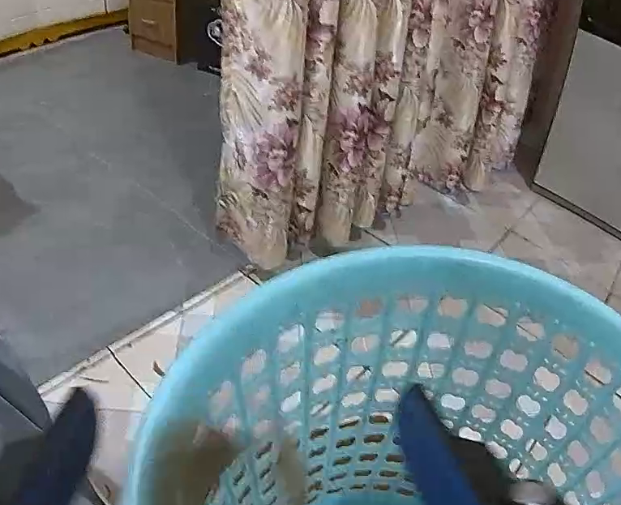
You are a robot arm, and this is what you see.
point (0, 285) range from camera ... 873 mm
farther from lens, point (57, 346) or point (31, 188) ... Point (31, 188)
nearer the camera, point (262, 92) or point (188, 490) ... Point (188, 490)
point (188, 490) to point (0, 285) dist ... 910 mm
